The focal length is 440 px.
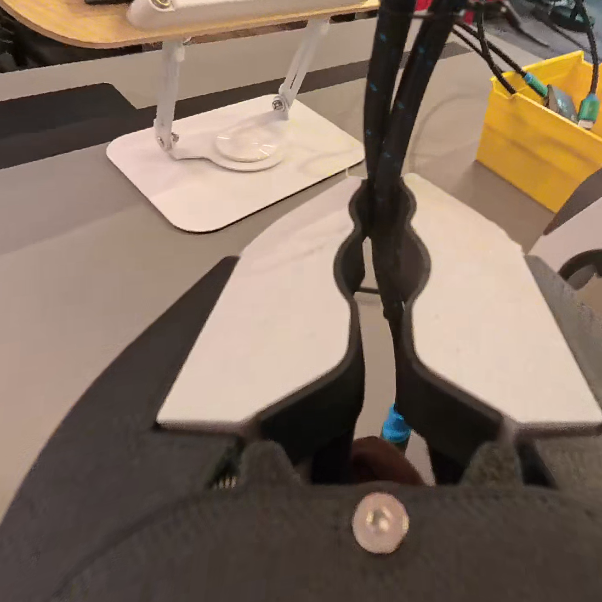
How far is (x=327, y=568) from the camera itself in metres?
0.05

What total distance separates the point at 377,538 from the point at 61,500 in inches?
1.54

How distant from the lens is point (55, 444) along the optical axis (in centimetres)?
7.3

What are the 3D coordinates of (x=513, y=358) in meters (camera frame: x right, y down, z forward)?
(0.035, 0.009, 0.070)

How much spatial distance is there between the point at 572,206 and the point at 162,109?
339 millimetres

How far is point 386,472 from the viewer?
0.919 ft

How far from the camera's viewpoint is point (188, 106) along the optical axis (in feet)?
1.69

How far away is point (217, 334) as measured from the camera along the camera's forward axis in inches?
3.26

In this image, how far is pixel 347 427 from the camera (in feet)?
0.27

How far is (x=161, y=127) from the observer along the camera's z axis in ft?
1.34

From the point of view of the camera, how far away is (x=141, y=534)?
0.06 meters

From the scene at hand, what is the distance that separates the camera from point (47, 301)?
347 millimetres

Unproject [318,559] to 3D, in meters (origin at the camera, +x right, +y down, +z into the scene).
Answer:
(0.003, 0.026, 0.053)

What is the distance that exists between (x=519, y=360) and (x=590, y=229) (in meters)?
0.17

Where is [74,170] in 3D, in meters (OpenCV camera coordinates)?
(-0.201, -0.124, 0.433)
